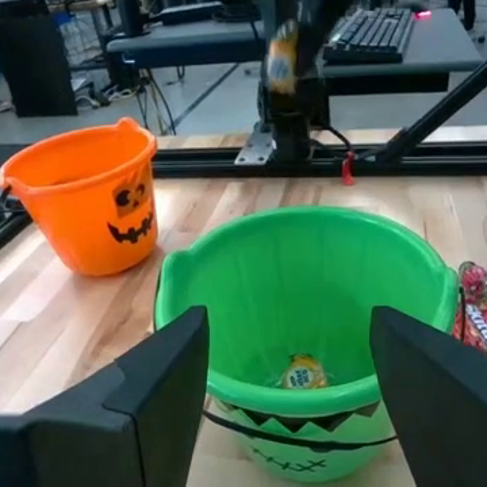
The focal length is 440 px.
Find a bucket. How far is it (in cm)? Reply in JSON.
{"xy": [291, 271], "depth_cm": 33.7}
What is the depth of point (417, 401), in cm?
8.2
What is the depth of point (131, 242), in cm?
48.2
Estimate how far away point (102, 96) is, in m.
4.166
